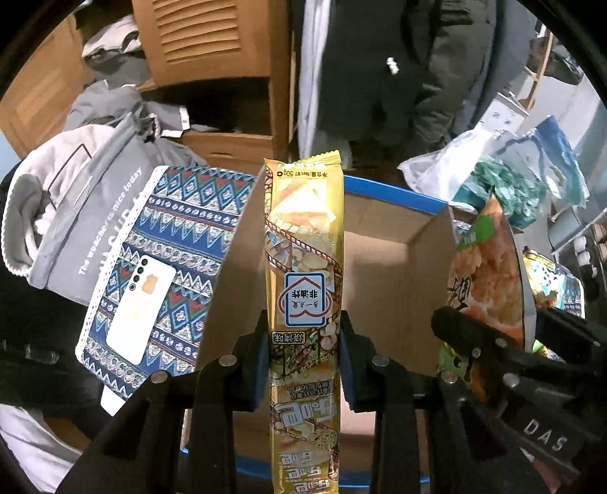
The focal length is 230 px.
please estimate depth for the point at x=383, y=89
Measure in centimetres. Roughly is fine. Maybe 38 centimetres.
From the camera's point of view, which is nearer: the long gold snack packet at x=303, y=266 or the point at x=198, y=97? The long gold snack packet at x=303, y=266, by the look of it.
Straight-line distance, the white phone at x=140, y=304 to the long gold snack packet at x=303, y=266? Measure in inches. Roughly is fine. Approximately 12 inches.
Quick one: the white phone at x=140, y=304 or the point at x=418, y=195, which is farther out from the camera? The white phone at x=140, y=304 is deeper.
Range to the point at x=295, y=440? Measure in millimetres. Looks like 88 millimetres.
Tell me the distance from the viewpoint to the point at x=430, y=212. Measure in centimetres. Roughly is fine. About 25 centimetres.
